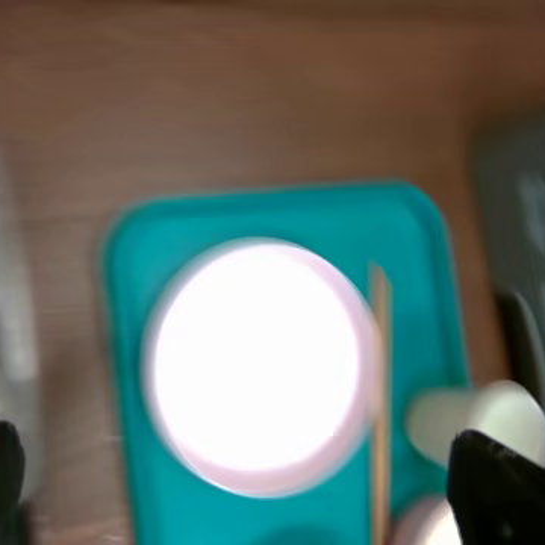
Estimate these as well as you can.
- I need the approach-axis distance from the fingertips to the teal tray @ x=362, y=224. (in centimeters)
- Close to 33.6cm.
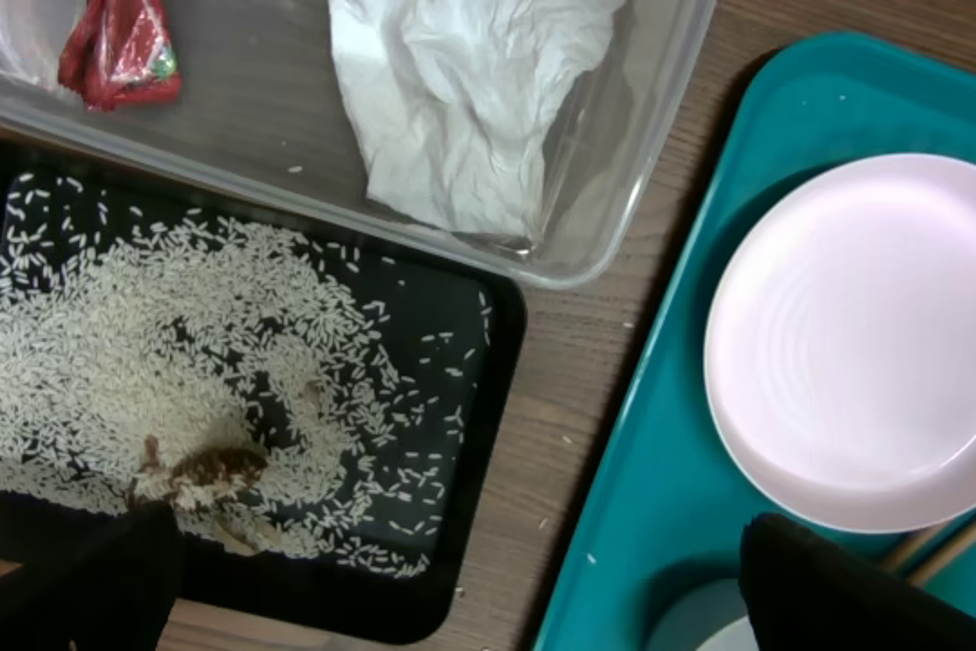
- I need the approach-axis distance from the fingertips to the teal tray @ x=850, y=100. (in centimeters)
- Close to 24.1cm.
